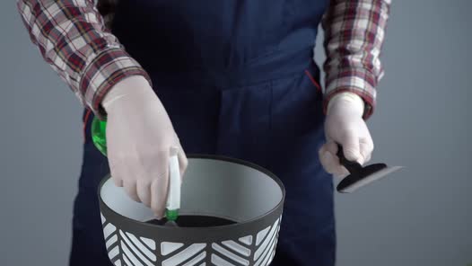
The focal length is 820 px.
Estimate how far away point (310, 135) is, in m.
1.421
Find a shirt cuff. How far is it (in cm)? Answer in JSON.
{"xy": [107, 76], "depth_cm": 110.2}
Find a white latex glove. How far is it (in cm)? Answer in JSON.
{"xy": [140, 142], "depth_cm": 106.8}
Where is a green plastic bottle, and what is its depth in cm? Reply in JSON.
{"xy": [103, 150], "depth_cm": 128.4}
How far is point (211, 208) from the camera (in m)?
1.104
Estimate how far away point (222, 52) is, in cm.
130.3
